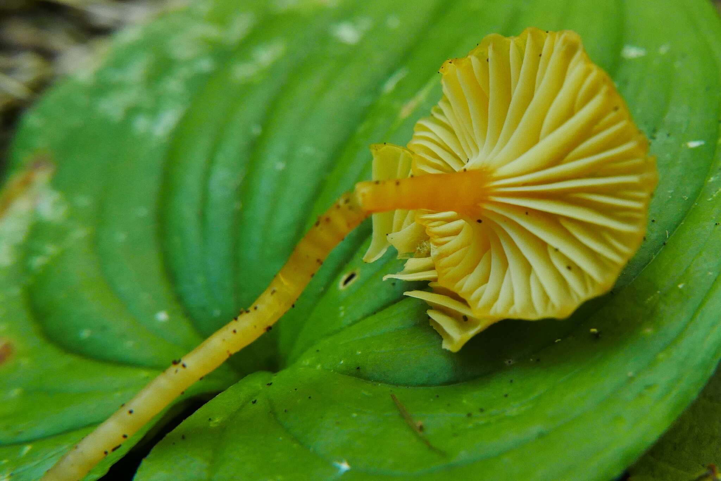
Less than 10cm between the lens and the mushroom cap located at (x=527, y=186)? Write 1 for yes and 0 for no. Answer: 1
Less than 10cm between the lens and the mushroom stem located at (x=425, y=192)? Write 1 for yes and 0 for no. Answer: 1
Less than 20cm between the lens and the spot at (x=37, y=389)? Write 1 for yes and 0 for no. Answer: 1
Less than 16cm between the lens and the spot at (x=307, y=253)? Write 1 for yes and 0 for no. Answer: 1
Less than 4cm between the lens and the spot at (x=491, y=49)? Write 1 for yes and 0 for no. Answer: 0
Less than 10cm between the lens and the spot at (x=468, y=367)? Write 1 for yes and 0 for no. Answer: 1
